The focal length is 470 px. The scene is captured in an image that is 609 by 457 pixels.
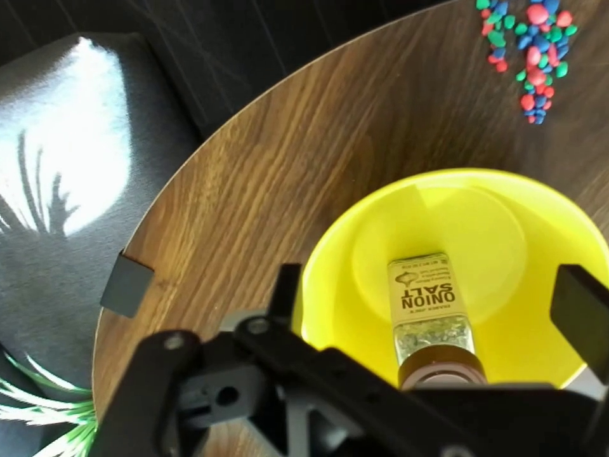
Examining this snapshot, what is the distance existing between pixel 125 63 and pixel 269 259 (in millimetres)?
890

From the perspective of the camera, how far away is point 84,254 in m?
1.120

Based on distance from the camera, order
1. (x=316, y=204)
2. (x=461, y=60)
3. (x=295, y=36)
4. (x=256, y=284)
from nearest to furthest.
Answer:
1. (x=461, y=60)
2. (x=316, y=204)
3. (x=256, y=284)
4. (x=295, y=36)

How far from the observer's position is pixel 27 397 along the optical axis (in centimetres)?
130.0

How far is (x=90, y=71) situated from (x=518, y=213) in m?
0.968

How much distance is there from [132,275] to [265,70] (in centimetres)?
103.4

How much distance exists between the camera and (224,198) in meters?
0.315

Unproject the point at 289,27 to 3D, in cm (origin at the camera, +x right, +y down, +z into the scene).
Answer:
(-3.7, -52.3, 121.9)

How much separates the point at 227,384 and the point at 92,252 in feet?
3.627

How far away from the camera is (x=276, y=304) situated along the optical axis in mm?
127

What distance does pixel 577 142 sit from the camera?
0.272 metres

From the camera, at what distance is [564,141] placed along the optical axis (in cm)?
27.2

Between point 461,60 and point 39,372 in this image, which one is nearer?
point 461,60

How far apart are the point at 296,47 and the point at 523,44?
1.068 m

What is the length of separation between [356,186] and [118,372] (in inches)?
10.14

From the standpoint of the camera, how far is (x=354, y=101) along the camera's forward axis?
0.276 meters

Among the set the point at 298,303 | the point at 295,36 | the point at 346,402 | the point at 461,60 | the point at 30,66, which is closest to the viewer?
the point at 346,402

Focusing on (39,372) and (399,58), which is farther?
(39,372)

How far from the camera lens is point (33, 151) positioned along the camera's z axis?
3.349 feet

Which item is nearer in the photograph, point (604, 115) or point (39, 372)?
point (604, 115)

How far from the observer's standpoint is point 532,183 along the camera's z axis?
22.5 centimetres

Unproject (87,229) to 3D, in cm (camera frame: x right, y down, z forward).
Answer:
(-48.5, 0.2, 108.8)

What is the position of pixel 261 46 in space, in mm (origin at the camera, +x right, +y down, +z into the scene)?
(-112, -482, 1249)
